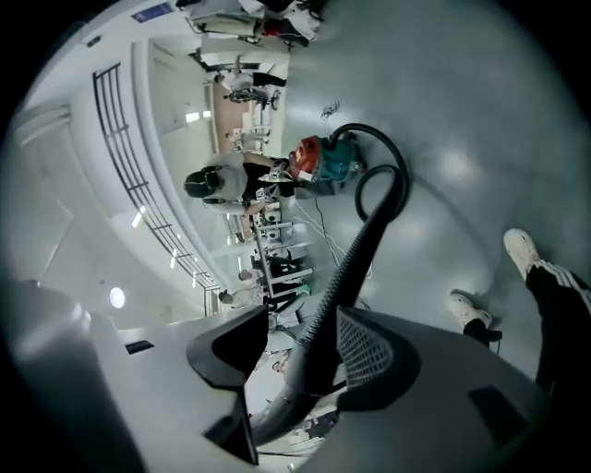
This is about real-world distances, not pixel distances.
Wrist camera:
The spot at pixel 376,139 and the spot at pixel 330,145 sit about 31 cm from each other.
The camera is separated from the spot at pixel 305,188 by 111 cm.
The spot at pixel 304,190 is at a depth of 111 cm.
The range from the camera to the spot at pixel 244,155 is 109 cm.
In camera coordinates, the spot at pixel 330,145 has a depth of 75 cm.
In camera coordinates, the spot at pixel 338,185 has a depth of 126 cm.
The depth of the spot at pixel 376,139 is 71 cm.
